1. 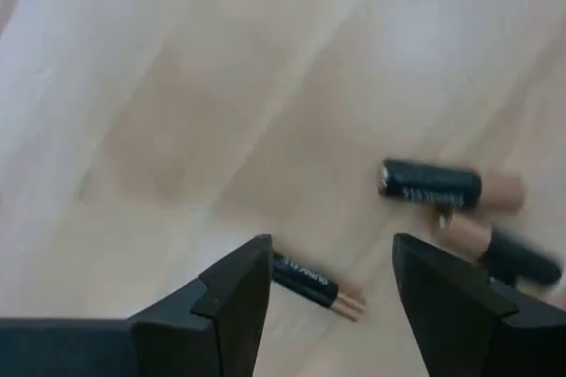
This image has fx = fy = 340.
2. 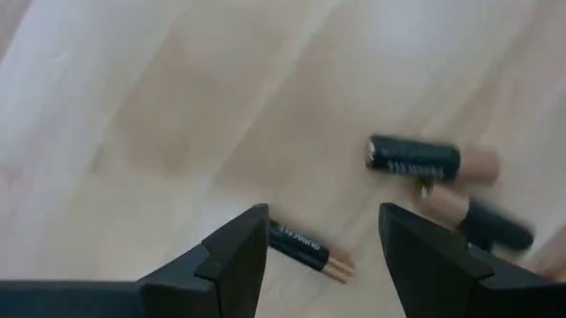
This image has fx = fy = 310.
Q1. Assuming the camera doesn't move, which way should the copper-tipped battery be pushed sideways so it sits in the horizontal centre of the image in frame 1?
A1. Left.

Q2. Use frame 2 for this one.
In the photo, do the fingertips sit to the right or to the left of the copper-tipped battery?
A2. Left.

